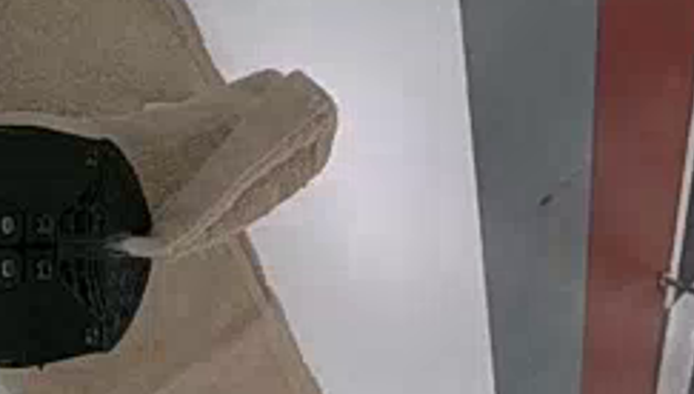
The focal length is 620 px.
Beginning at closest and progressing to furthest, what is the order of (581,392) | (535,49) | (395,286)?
(395,286), (535,49), (581,392)

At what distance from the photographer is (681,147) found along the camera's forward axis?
284.1cm

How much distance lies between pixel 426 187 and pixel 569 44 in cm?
171.7

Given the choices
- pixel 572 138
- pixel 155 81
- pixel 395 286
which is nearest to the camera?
pixel 155 81

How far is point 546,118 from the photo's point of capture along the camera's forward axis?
2076 mm

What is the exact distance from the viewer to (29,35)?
0.307m

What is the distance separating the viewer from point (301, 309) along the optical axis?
1.564 feet

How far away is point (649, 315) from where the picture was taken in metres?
3.219

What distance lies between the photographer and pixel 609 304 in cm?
283.7

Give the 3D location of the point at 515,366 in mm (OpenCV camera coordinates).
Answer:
(686, 692, 2455)

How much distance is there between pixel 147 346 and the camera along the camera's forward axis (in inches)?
15.34

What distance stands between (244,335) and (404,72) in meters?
0.227

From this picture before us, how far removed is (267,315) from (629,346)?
3217 mm

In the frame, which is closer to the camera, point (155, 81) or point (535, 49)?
point (155, 81)

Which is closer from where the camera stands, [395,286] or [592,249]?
[395,286]

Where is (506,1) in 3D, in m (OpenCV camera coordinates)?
(0.453, -0.550, 1.783)

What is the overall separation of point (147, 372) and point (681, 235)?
10.976 feet

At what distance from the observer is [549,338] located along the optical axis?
257.1 centimetres

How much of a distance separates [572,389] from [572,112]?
143.4cm

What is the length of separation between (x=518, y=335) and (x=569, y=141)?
2.544 ft

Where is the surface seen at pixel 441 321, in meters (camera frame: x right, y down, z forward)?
(0.093, 0.123, 0.601)

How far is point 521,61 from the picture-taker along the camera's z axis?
1.903 meters

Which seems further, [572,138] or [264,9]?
[572,138]
